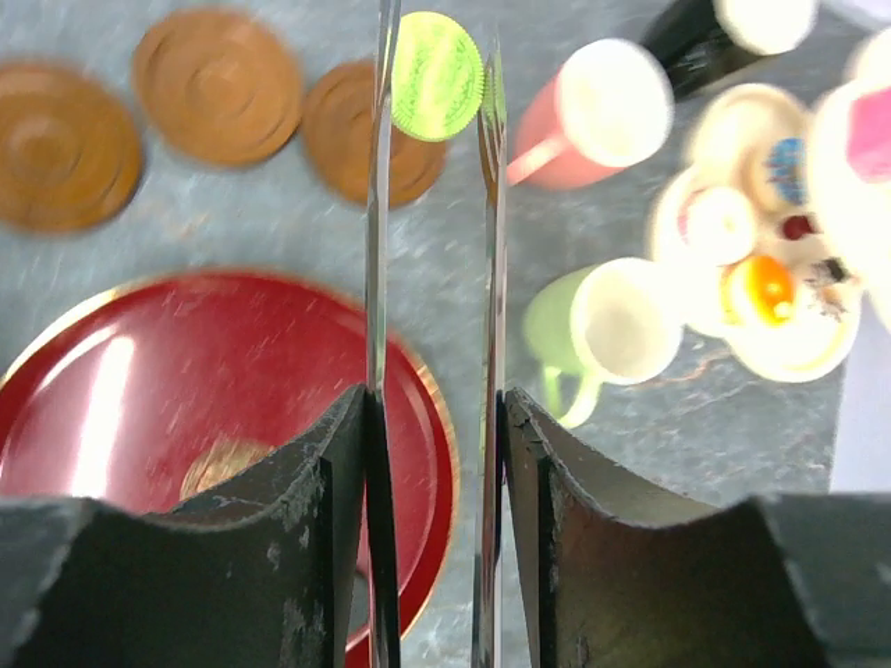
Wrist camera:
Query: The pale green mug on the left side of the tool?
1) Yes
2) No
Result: 2)
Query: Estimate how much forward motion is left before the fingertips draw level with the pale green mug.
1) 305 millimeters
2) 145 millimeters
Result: 2)
